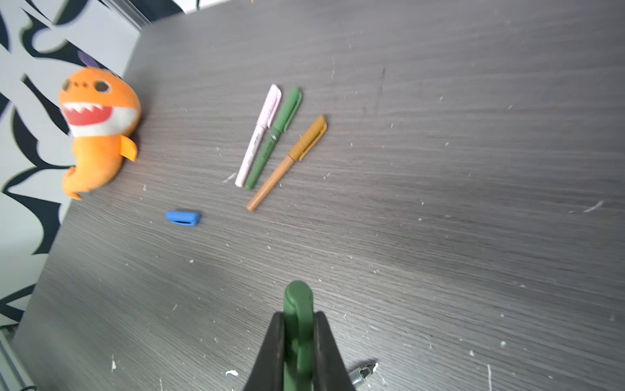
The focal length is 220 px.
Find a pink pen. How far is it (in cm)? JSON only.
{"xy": [270, 108], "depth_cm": 29.6}
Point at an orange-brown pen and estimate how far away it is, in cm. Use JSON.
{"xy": [317, 129], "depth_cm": 25.6}
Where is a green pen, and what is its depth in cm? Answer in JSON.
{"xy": [291, 103], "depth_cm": 28.3}
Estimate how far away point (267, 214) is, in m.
0.27
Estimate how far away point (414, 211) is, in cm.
20.2
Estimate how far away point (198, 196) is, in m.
0.32
